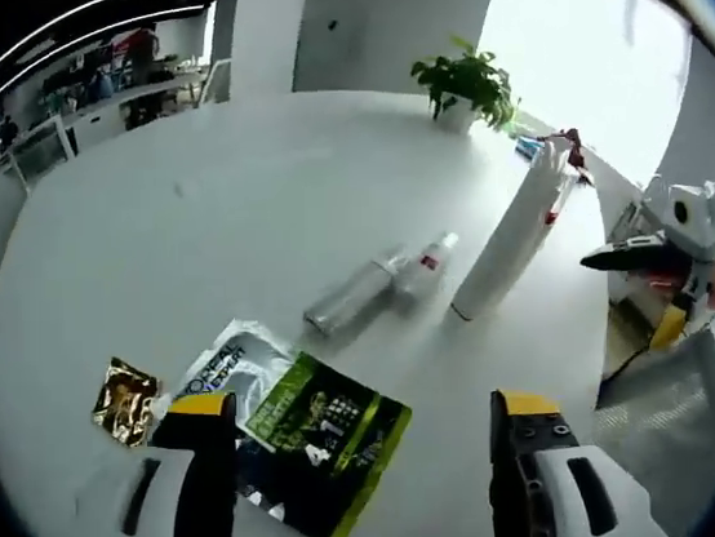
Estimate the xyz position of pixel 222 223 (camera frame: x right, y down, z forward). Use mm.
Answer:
(-163, -54, 298)

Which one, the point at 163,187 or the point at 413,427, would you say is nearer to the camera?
the point at 413,427

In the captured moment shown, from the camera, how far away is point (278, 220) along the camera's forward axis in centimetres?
31.7

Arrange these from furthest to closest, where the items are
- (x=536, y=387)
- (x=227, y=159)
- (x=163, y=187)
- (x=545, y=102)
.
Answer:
(x=545, y=102), (x=227, y=159), (x=163, y=187), (x=536, y=387)

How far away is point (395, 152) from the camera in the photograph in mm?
536

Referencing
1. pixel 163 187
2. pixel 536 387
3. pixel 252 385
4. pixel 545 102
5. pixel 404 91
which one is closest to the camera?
pixel 252 385

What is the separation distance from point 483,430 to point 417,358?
85 millimetres

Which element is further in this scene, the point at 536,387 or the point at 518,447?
the point at 536,387

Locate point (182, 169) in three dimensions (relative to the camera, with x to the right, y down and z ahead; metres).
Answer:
(-0.308, -0.173, 0.385)

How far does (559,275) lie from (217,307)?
0.448 meters

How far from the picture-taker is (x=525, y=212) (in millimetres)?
137

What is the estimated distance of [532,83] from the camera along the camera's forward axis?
4.901ft

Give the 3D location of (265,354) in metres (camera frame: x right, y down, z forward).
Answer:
(-0.072, 0.067, 0.197)

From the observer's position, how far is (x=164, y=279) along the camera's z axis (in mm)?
228

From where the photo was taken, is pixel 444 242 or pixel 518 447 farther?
pixel 444 242

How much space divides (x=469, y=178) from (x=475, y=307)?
403mm

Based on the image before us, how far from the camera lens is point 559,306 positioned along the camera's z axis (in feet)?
0.937

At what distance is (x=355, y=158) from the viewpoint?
0.481 meters

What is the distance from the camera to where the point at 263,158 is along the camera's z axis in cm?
43.5

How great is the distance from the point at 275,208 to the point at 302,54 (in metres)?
3.680

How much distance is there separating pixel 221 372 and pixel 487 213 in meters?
0.435

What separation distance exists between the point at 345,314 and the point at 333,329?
1.6 centimetres

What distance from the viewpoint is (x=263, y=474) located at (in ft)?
0.434
